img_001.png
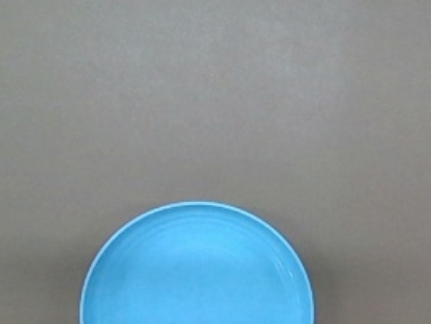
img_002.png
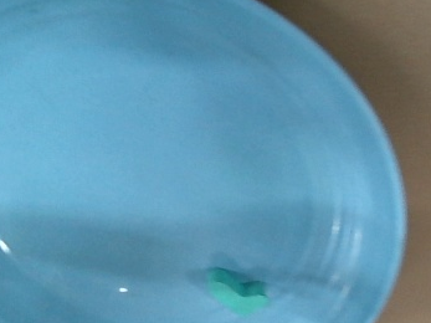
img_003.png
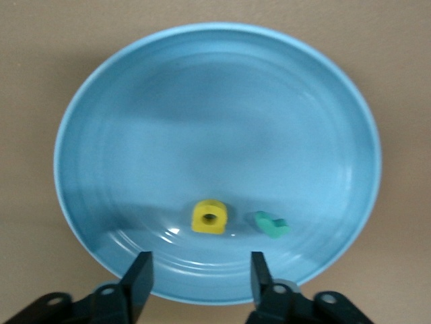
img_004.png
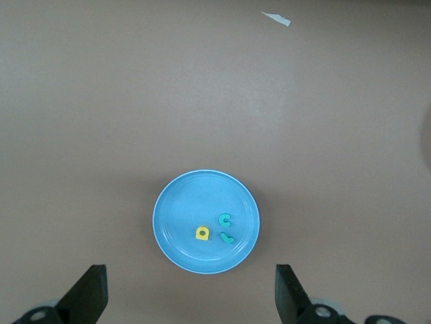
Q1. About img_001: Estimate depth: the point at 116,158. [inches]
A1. 21.6in.

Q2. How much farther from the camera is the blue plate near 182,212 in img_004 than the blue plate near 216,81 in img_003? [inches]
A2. 15.6in.

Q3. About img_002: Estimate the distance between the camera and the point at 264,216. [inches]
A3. 7.3in.

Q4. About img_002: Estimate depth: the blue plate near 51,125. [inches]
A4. 6.9in.

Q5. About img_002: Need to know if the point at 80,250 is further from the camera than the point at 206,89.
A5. Yes.

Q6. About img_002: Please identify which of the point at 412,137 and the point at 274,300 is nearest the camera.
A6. The point at 412,137.

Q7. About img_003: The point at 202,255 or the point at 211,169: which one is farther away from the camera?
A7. The point at 202,255.

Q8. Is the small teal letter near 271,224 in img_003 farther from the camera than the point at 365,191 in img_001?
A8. No.

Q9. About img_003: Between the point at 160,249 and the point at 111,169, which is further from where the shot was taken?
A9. The point at 160,249.

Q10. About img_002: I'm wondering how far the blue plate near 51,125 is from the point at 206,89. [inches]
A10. 2.2in.

